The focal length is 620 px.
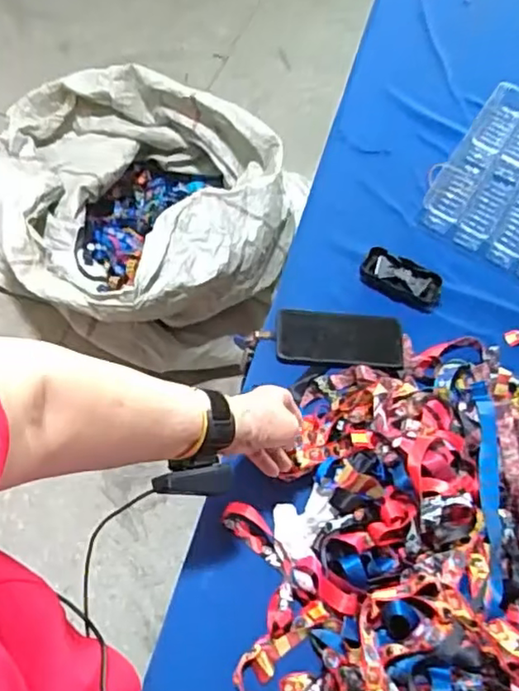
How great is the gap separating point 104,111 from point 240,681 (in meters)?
1.398

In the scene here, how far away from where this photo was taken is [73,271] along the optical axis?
1393 millimetres

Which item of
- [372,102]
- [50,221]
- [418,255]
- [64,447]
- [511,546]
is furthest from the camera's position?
[50,221]

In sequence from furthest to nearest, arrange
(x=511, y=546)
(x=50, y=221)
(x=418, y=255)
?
(x=50, y=221)
(x=418, y=255)
(x=511, y=546)

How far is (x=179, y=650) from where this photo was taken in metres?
0.645

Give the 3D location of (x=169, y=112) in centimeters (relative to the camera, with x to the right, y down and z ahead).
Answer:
(-21.5, -54.6, 152.2)

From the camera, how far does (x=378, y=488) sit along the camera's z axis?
2.223ft

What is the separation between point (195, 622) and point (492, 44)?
1089 millimetres

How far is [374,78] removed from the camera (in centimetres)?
111.5

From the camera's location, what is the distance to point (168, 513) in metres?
1.430

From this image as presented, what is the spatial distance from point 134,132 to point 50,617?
1.422 metres

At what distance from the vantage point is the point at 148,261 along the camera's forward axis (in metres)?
1.220

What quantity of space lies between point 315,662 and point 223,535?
165 millimetres

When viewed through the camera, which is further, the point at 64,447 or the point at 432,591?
the point at 432,591

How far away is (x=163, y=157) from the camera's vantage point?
161.4cm

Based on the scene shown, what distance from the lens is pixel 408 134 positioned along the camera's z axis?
1.062 m

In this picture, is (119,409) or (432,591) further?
(432,591)

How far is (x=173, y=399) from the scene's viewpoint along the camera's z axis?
0.500 metres

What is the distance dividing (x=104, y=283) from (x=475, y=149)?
78.9cm

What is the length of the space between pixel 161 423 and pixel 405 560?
1.023 ft

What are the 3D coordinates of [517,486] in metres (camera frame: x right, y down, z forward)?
(0.286, 0.158, 0.686)

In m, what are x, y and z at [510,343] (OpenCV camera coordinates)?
(0.342, 0.000, 0.867)

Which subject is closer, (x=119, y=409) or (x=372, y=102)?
(x=119, y=409)
